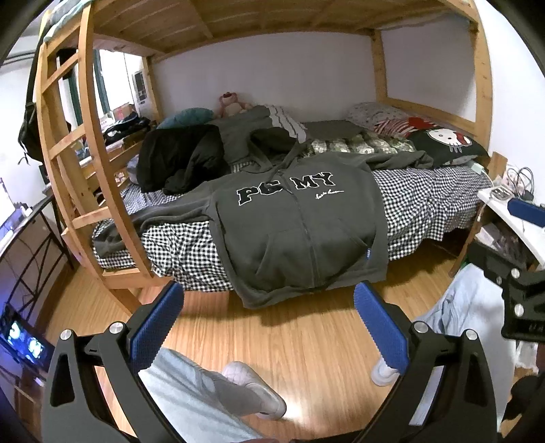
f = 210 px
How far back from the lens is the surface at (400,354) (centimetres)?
7
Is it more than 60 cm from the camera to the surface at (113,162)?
Yes.
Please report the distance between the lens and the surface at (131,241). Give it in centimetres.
52
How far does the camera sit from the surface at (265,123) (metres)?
1.15
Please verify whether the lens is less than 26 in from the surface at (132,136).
No.
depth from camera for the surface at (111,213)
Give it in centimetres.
47
